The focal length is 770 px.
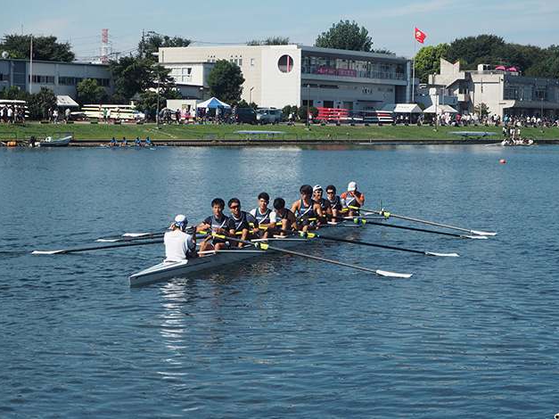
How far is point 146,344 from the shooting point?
1550cm

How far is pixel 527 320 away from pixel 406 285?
14.1 ft

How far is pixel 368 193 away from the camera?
4782cm

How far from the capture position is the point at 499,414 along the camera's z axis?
1228cm

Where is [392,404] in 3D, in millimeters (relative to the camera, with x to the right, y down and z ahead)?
(1861, 3202, 12641)

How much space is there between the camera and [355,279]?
72.7 feet

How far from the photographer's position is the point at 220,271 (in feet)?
73.4

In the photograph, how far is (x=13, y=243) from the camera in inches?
1059

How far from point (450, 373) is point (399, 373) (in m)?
0.93

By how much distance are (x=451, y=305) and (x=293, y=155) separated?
60.1 m

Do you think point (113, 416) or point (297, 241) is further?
point (297, 241)

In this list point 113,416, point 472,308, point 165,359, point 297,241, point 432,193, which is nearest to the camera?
point 113,416

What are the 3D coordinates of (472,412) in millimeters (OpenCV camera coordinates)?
(3095, 3260, 12375)

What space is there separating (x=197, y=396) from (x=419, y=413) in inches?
145

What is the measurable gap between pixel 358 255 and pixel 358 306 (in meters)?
7.64

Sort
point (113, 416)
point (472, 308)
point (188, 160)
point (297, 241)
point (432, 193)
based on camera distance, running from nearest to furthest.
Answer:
1. point (113, 416)
2. point (472, 308)
3. point (297, 241)
4. point (432, 193)
5. point (188, 160)

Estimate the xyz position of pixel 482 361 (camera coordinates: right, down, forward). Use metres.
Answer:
(3.90, 2.92, 14.77)

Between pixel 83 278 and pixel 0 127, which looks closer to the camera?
pixel 83 278

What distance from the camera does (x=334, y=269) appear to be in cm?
2365

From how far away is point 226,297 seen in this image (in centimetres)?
1963

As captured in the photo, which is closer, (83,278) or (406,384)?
(406,384)

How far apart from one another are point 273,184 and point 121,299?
32737 millimetres

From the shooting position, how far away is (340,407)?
12497 mm
